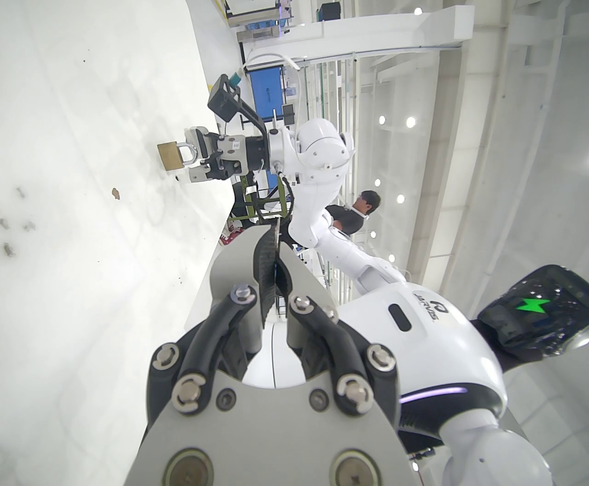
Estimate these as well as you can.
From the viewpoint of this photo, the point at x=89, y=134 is 22.8 cm away.
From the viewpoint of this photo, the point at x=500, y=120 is 236.8 cm away.
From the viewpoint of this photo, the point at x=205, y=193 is 56.4 cm away.
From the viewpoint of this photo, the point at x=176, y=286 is 37.8 cm away.
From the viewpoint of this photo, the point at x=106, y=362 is 21.9 cm away.
